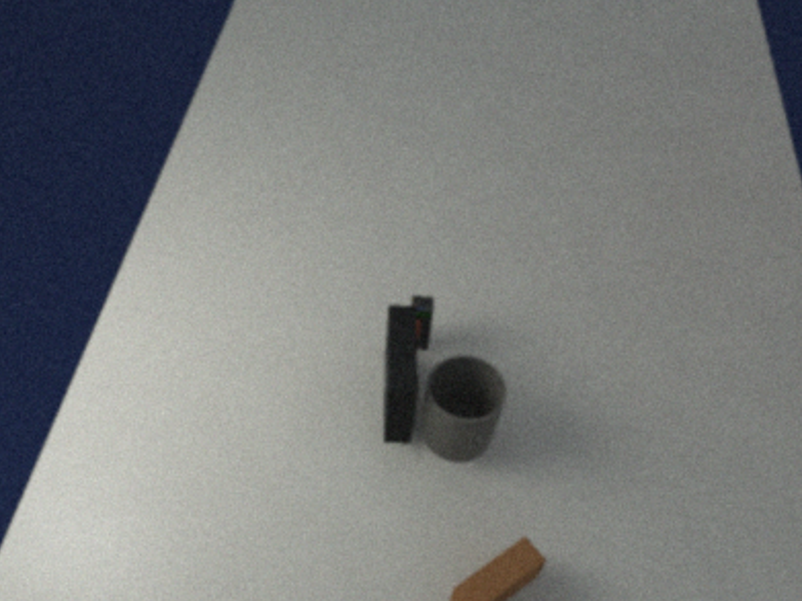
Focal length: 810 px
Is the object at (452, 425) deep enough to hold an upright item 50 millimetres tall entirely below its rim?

Yes

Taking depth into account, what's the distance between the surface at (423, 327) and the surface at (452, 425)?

185 millimetres

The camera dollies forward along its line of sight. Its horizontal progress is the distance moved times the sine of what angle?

40°

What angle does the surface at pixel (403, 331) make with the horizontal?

0°

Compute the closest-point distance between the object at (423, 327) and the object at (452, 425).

88 millimetres

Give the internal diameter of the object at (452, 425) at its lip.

91 millimetres

